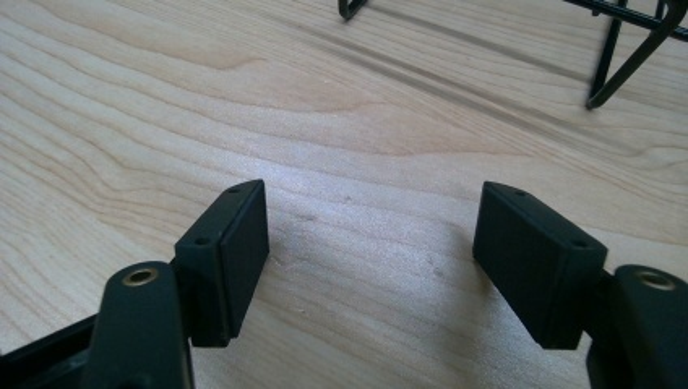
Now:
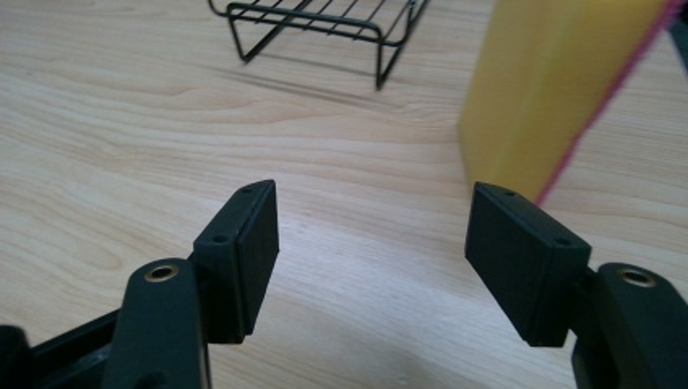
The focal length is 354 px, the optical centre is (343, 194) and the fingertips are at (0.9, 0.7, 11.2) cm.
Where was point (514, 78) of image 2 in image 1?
out of view
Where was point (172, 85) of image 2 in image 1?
[223, 48]
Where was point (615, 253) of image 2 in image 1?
out of view
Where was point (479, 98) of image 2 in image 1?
out of view
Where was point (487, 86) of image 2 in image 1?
out of view
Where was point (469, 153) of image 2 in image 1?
out of view
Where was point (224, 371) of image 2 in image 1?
out of view
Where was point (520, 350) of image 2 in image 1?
out of view
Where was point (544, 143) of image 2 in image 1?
out of view
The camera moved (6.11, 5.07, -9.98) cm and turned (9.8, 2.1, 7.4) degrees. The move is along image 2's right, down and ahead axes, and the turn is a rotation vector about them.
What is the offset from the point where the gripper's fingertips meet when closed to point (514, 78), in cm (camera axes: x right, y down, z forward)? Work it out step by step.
Same point in image 1: out of view, so can't triangulate
Depth by eye: about 13.3 cm
Right of the camera = (x - centre x) * depth / focal length = (514 - 343) * 13.3 / 354 = 6.4 cm
Down from the camera = (y - centre y) * depth / focal length = (78 - 194) * 13.3 / 354 = -4.4 cm
From the fingertips = (right, down, depth) - fingertips = (6.4, -4.4, 13.3) - (0.9, 0.7, 11.2) = (5.5, -5.1, 2.1) cm
Between the fingers? no
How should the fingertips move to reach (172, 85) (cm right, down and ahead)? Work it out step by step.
Same point in image 1: (223, 48)
Lens distortion: small
Corrected for the turn = (223, 48) rotated by (-9.8, -2.1, -7.4) degrees = (201, 130)
Disparity in y = 130 - 85 = 45 px
Pixels from centre = 130 - 194 = -64 px
Depth = (focal length * move down - pixels from centre * move ahead) / disparity = (354 * 5.07 - (-64) * (-9.98)) / 45 = (1794.78 - 638.72) / 45 = 1156.06 / 45 = 25.7 cm
Right of the camera = (x - centre x) * depth / focal length = (172 - 343) * 25.7 / 354 = -12.4 cm
Down from the camera = (y - centre y) * depth / focal length = (85 - 194) * 25.7 / 354 = -7.9 cm
From the fingertips = (right, down, depth) - fingertips = (-12.4, -7.9, 25.7) - (0.9, 0.7, 11.2) = (-13.3, -8.6, 14.5) cm
Between the fingers? no
